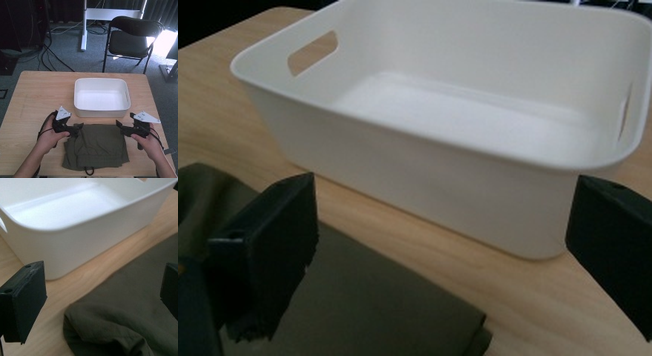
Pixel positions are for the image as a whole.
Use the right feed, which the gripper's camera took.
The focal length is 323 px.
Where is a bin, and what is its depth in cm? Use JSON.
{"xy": [452, 111], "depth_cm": 33.3}
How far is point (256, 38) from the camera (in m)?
0.53
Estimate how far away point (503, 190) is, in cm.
16.6
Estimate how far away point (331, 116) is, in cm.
18.8
